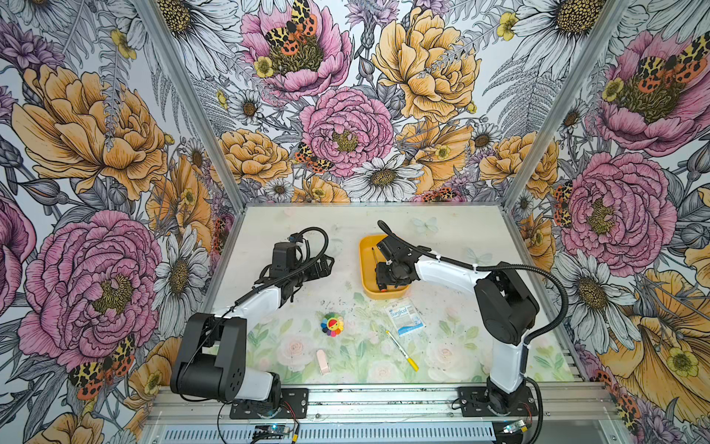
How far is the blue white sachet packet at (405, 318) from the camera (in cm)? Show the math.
Endpoints: (398, 303), (412, 332)
Real span ≈ 9.8 cm
Span in pixels = sqrt((412 - 398)^2 + (332 - 303)^2) = 32 px
Focal length ≈ 280 px
Distance = focal length * real span / span in pixels = 280 * 9.8 / 32 = 85.8 cm
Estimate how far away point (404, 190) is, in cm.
123.3
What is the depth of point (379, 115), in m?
0.97
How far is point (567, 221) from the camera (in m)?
0.93
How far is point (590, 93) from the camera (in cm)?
82.7
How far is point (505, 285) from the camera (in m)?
0.57
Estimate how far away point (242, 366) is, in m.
0.48
